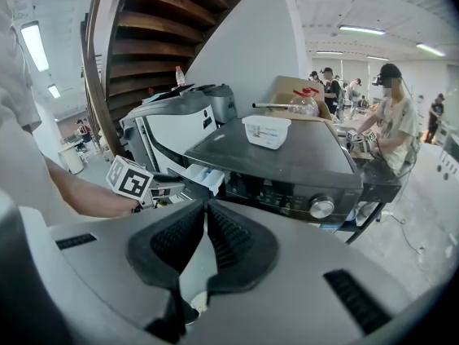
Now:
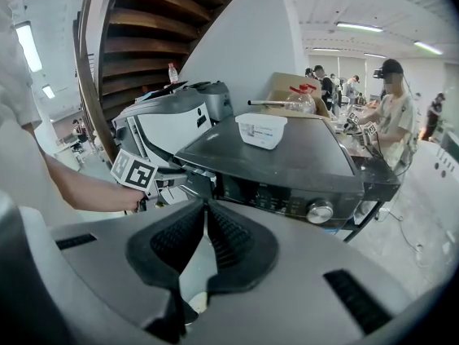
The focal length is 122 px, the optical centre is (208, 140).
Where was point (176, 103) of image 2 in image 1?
[183, 105]
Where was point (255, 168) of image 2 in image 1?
[261, 166]
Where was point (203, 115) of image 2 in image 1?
[208, 117]
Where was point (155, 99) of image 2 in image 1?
[162, 101]
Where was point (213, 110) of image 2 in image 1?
[218, 112]
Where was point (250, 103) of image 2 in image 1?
[254, 105]
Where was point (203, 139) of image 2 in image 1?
[209, 139]
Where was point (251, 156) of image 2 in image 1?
[256, 155]
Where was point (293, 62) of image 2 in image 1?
[296, 65]
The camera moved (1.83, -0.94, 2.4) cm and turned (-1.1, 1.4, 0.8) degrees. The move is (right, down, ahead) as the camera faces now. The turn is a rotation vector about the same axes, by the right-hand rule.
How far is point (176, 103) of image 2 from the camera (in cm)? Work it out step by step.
Same point in image 1: (183, 105)
Lens distortion: small
With the camera's turn undone = (183, 105) rotated by (1.1, -1.4, -0.8) degrees = (179, 103)
Disparity in x = 179 - 176 = 3 px, too small to triangulate
Estimated depth: about 66.0 cm
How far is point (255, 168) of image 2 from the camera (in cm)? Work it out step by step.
Same point in image 1: (261, 166)
Lens distortion: small
With the camera's turn undone = (261, 166) rotated by (1.1, -1.4, -0.8) degrees = (258, 163)
Disparity in y = 163 - 168 = -5 px, too small to triangulate
Estimated depth: about 31.8 cm
